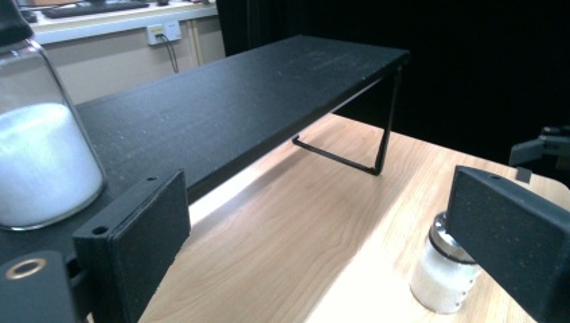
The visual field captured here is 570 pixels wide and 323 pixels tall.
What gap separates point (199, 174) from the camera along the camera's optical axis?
0.210m

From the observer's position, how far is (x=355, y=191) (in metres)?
0.543

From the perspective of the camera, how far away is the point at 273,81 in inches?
14.23

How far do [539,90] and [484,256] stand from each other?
3.224 ft

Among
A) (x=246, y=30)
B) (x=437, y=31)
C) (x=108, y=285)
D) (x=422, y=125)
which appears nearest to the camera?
(x=108, y=285)

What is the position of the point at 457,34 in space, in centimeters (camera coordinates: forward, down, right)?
(89.5, -39.4, 53.3)

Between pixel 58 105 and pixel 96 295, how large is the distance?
0.153 m

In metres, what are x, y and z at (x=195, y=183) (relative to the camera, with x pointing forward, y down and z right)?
(0.201, 0.015, -0.062)

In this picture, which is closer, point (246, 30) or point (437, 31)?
point (437, 31)

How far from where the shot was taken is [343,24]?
1206mm

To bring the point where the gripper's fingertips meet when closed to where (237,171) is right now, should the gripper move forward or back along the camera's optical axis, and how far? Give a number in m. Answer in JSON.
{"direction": "forward", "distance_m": 0.115}

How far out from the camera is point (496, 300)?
361mm

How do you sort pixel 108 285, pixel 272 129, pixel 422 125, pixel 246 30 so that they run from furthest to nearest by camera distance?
pixel 246 30
pixel 422 125
pixel 272 129
pixel 108 285

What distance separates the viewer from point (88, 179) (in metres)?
0.185

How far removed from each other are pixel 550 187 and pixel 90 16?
1721 millimetres

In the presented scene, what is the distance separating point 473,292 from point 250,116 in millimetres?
358

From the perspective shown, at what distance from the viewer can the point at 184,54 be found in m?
1.639

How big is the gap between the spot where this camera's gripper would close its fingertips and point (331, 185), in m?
0.455

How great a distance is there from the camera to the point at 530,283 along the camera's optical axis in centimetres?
7.0

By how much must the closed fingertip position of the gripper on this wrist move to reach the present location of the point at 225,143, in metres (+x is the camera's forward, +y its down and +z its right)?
(0.130, -0.023, -0.059)

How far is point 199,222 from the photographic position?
489 millimetres

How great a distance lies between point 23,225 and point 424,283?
38.0 centimetres

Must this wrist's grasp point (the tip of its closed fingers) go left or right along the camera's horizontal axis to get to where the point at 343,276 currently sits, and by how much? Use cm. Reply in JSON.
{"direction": "right", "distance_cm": 7.0}

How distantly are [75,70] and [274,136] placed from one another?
1.437 metres

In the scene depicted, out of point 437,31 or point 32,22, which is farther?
point 32,22

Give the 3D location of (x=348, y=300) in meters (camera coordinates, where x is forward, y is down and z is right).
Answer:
(0.369, 0.176, 0.081)

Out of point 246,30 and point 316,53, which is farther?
point 246,30
